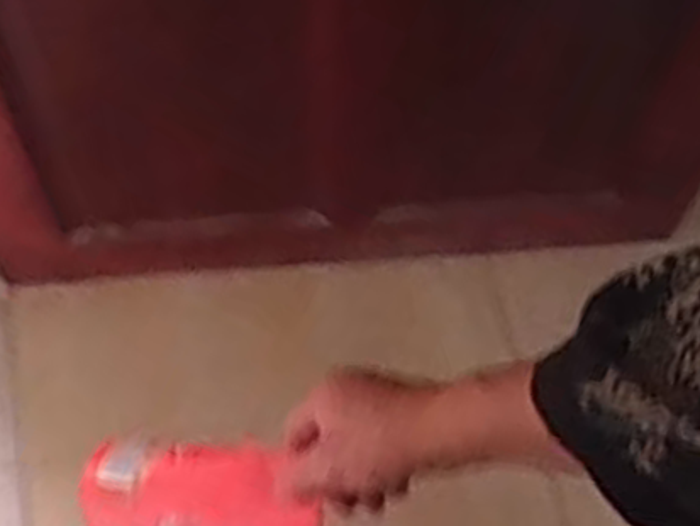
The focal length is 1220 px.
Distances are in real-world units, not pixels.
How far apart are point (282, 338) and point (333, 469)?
870 millimetres

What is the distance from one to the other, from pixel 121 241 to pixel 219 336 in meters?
0.18

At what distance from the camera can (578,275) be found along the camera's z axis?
1.58m

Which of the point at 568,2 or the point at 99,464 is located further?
the point at 568,2

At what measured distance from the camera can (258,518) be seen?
2.282 ft

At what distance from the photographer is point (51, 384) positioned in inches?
57.62

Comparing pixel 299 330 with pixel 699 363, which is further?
pixel 299 330

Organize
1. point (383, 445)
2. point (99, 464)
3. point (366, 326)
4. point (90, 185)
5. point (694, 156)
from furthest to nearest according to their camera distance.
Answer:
point (694, 156), point (366, 326), point (90, 185), point (99, 464), point (383, 445)

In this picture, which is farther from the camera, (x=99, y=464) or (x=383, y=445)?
(x=99, y=464)

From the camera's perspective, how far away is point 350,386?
2.127 feet

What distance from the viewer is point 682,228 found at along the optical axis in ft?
5.46

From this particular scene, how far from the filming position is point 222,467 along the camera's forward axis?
2.306 feet

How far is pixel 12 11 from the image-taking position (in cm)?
111.9

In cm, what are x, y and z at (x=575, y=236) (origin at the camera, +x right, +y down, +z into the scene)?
(29.3, -3.4, 157.4)

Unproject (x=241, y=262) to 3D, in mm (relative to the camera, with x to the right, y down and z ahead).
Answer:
(-130, -1, 1459)

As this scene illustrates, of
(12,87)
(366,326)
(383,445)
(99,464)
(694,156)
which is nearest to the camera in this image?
(383,445)

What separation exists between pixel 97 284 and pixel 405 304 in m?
0.37

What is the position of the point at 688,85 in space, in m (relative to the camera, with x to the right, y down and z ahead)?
(0.460, -0.240, 1.638)

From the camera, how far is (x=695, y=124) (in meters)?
1.71

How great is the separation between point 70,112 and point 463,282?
52.7cm

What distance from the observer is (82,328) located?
4.821 feet

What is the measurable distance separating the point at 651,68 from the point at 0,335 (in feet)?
2.92

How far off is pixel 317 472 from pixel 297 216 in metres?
0.78
